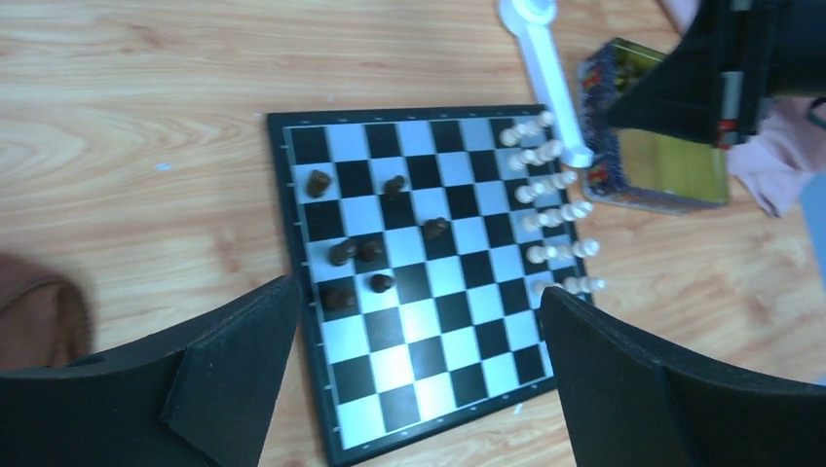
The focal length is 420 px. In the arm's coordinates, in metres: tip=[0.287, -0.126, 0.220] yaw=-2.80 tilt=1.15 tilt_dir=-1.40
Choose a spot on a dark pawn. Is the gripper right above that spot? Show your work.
Dark pawn: pixel (383, 281)
Going straight down, the gripper lands at: (329, 315)
Error right in the image ~ 0.039 m
Error up in the image ~ 0.028 m
Image right, in the arm's axes = (cos(yaw), sin(yaw)) = (cos(-2.80), sin(-2.80)) = (-0.942, -0.335)
Image up, in the arm's axes = (-sin(yaw), cos(yaw)) = (0.335, -0.942)
Move = error right * image right + error up * image up = 0.039 * (-0.942, -0.335) + 0.028 * (0.335, -0.942) = (-0.027, -0.039) m
Target = tip + move = (0.287, -0.126) + (-0.027, -0.039) = (0.260, -0.165) m
Distance to move = sqrt((-0.027)**2 + (-0.039)**2) = 0.047 m
Lined up (within 0.02 m)? 0.047 >= 0.02, so no
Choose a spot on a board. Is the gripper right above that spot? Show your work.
Board: pixel (429, 357)
Going straight down, the gripper lands at: (329, 315)
Error right in the image ~ 0.086 m
Error up in the image ~ -0.030 m
Image right, in the arm's axes = (cos(yaw), sin(yaw)) = (cos(-2.80), sin(-2.80)) = (-0.942, -0.335)
Image up, in the arm's axes = (-sin(yaw), cos(yaw)) = (0.335, -0.942)
Move = error right * image right + error up * image up = 0.086 * (-0.942, -0.335) + (-0.030) * (0.335, -0.942) = (-0.091, -0.001) m
Target = tip + move = (0.287, -0.126) + (-0.091, -0.001) = (0.196, -0.127) m
Distance to move = sqrt((-0.091)**2 + (-0.001)**2) = 0.091 m
Lined up (within 0.02 m)? 0.091 >= 0.02, so no
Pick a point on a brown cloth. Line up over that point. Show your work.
Brown cloth: pixel (44, 311)
Going straight down, the gripper lands at: (329, 315)
Error right in the image ~ -0.172 m
Error up in the image ~ -0.006 m
Image right, in the arm's axes = (cos(yaw), sin(yaw)) = (cos(-2.80), sin(-2.80)) = (-0.942, -0.335)
Image up, in the arm's axes = (-sin(yaw), cos(yaw)) = (0.335, -0.942)
Move = error right * image right + error up * image up = -0.172 * (-0.942, -0.335) + (-0.006) * (0.335, -0.942) = (0.160, 0.063) m
Target = tip + move = (0.287, -0.126) + (0.160, 0.063) = (0.447, -0.063) m
Distance to move = sqrt(0.160**2 + 0.063**2) = 0.172 m
Lined up to begin with (within 0.02 m)? 0.172 >= 0.02, so no
